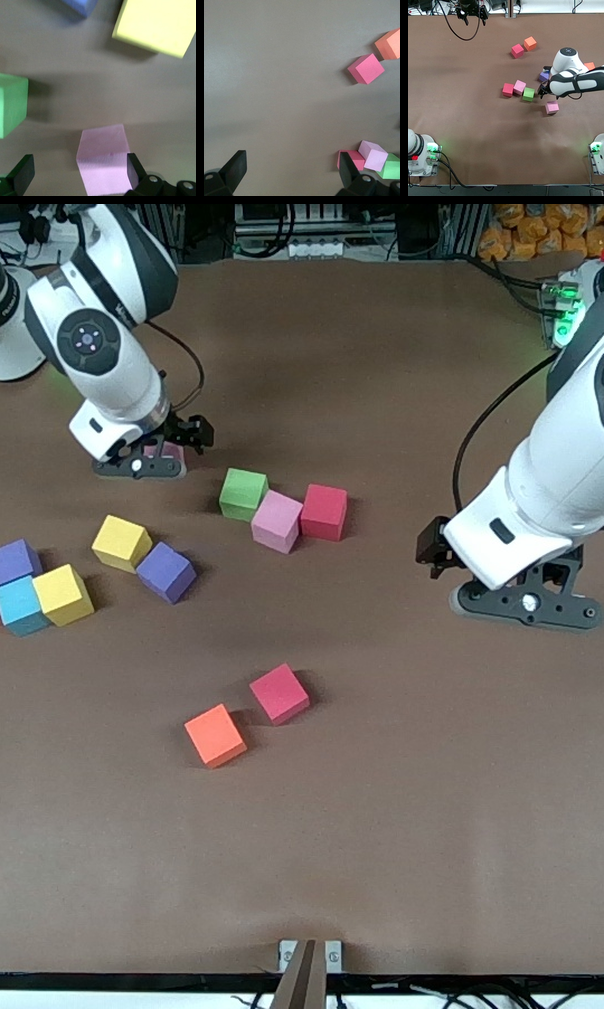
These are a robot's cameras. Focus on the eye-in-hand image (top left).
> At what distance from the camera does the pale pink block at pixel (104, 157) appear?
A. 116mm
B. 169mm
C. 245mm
B. 169mm
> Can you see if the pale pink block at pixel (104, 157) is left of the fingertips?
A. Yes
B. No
B. No
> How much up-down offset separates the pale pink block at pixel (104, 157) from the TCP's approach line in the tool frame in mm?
down by 4mm
